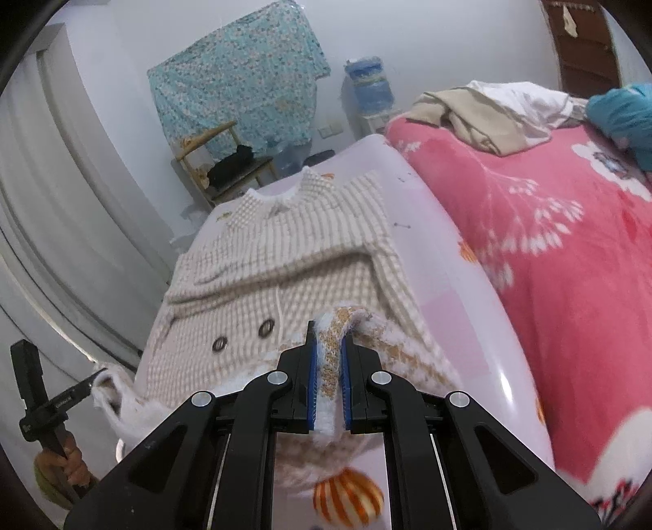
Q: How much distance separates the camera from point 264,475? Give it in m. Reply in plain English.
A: From the lens, point 264,475 is about 0.04 m away.
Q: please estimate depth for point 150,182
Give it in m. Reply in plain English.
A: The picture puts point 150,182 at a depth of 1.27 m.
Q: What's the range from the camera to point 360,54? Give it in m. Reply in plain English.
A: The distance between the camera and point 360,54 comes out to 1.23 m.
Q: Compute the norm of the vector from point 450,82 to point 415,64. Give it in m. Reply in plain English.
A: A string stretched from point 450,82 to point 415,64 would measure 0.29 m.
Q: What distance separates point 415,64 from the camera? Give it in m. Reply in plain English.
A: Point 415,64 is at a depth of 1.21 m.
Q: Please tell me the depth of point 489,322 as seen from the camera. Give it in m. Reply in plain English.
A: In this image, the depth of point 489,322 is roughly 0.20 m.
